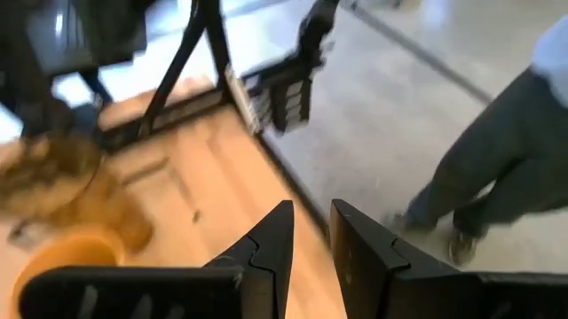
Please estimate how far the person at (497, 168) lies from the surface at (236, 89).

Approximately 780 mm

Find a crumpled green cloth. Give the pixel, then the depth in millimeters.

Not found

